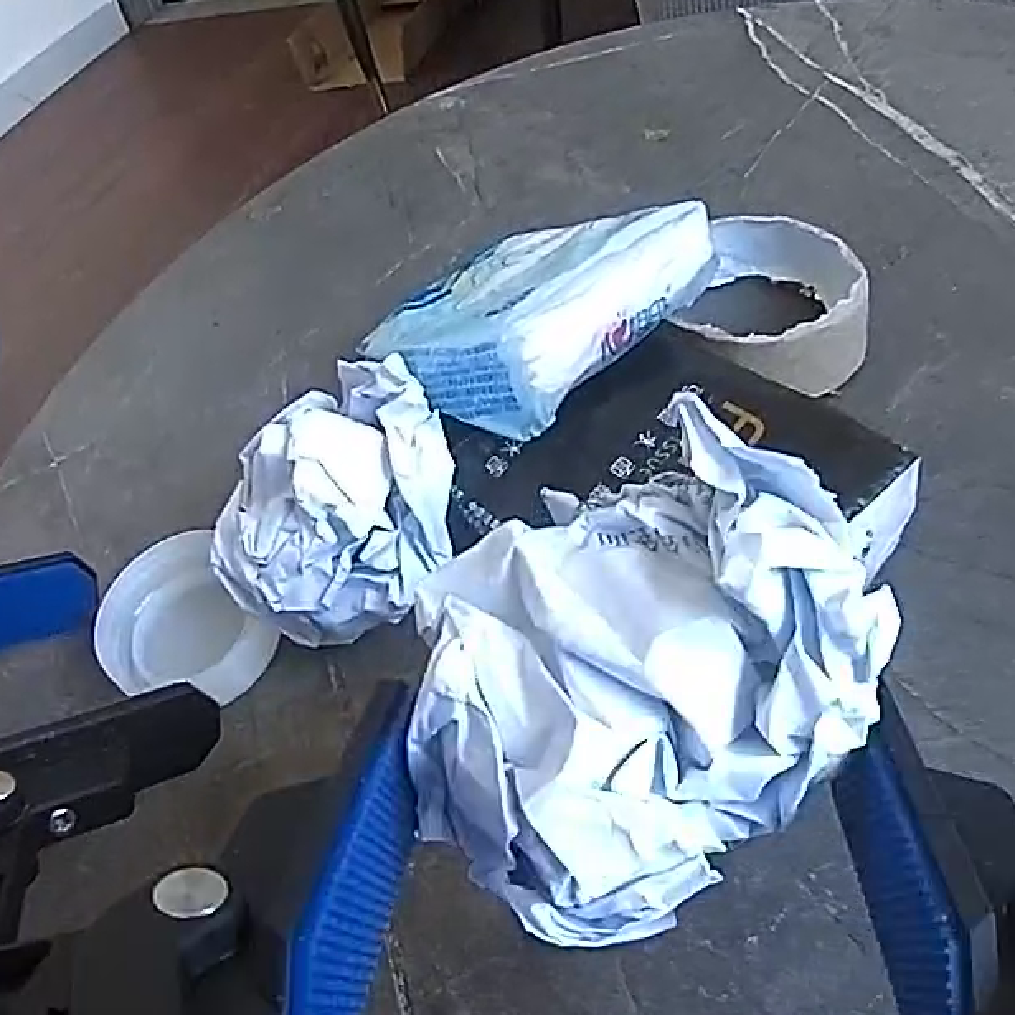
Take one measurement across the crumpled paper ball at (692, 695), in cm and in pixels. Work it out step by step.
Actual size ≈ 4.0 cm
Endpoints: (543, 523), (795, 814)
Size in the image = sqrt((795 - 543)^2 + (814 - 523)^2) = 385 px
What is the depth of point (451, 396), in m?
0.18
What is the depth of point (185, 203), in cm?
139.7
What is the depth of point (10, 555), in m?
0.22
